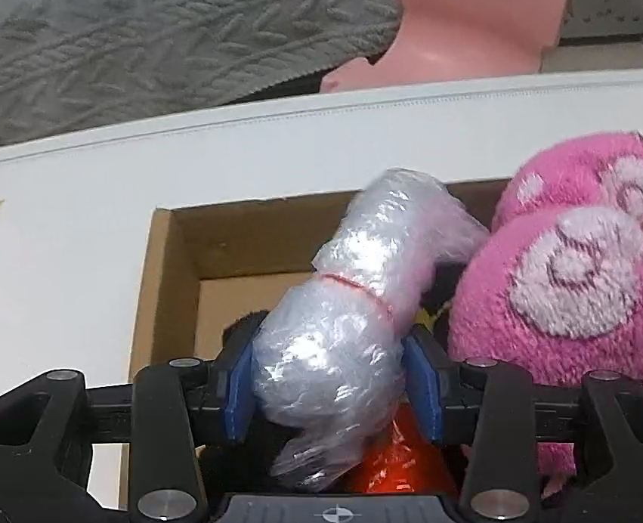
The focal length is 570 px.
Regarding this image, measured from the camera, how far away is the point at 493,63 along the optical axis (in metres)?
0.766

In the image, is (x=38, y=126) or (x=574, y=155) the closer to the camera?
(x=574, y=155)

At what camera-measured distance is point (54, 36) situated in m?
0.825

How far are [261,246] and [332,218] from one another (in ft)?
0.112

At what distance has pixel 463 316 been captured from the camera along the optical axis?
13.8 centimetres

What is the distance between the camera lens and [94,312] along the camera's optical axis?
0.834ft

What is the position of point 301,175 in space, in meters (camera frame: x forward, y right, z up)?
(0.312, -0.011, 0.048)

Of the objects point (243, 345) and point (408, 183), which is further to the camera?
point (408, 183)

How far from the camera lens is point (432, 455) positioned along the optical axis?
0.168 metres

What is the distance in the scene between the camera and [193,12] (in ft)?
2.802

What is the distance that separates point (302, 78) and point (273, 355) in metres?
0.937

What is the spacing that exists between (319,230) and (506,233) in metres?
0.114

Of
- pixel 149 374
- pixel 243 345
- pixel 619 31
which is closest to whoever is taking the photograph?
pixel 149 374

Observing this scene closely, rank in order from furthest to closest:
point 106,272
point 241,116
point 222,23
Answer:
point 222,23
point 241,116
point 106,272

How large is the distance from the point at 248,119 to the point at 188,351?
0.582 ft

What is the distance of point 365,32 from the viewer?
3.116 feet

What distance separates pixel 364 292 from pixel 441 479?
7.0cm

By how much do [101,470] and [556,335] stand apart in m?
0.176

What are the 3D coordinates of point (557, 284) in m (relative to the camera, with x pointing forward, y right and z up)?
(0.122, 0.054, -0.006)

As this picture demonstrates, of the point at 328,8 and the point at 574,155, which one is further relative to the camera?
the point at 328,8

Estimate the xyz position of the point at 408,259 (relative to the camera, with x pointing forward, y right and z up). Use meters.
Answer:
(0.147, 0.023, 0.000)

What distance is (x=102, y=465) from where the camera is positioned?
0.205 m

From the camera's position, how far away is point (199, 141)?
1.095 ft
